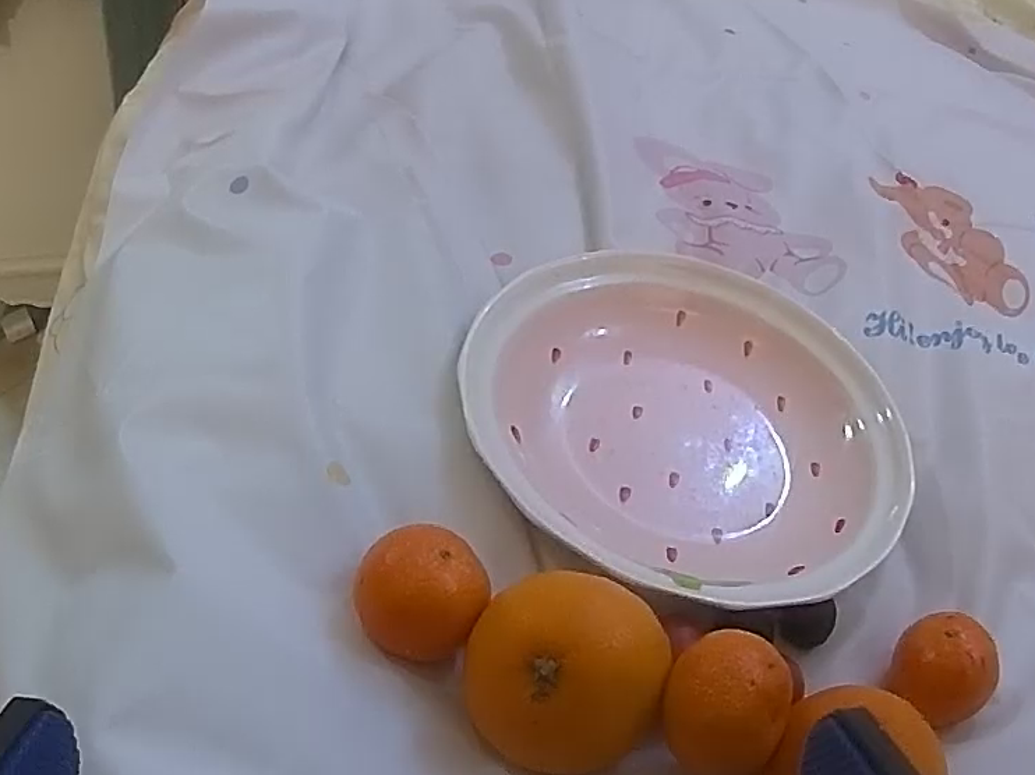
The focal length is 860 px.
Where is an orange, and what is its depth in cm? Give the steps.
Location: (567, 655)
Edges: (534, 772), (592, 574)
Size in pixels = sqrt((592 - 534)^2 + (772 - 574)^2) = 206 px
True size ≈ 6.1 cm
Depth = focal length * true size / size in pixels = 860 * 6.1 / 206 = 25.5 cm
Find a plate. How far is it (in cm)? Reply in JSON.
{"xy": [675, 417], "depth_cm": 37.5}
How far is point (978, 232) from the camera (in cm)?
49.9
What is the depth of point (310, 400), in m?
0.327
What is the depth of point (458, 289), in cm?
39.7
